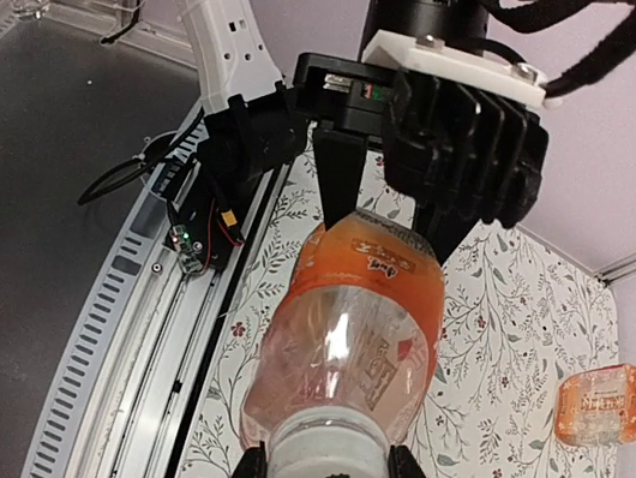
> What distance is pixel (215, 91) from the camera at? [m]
0.320 m.
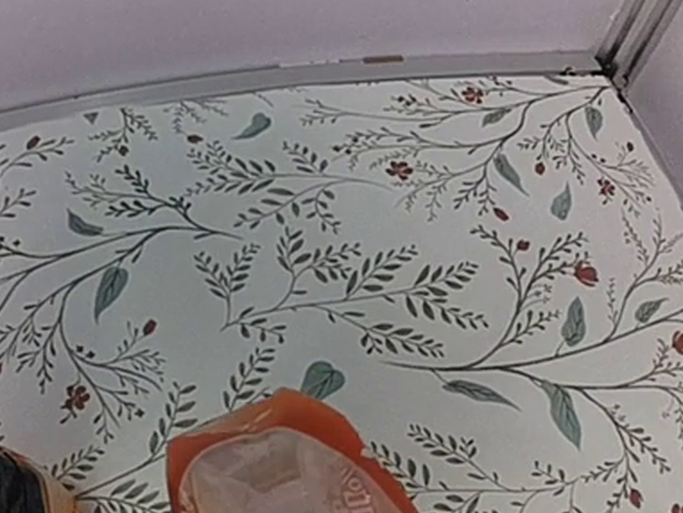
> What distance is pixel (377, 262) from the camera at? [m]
0.330 m.
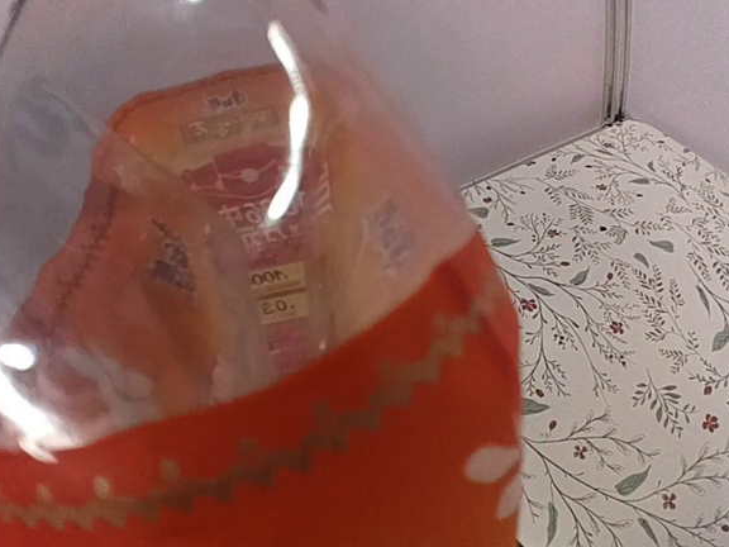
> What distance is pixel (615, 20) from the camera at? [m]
0.503 m.
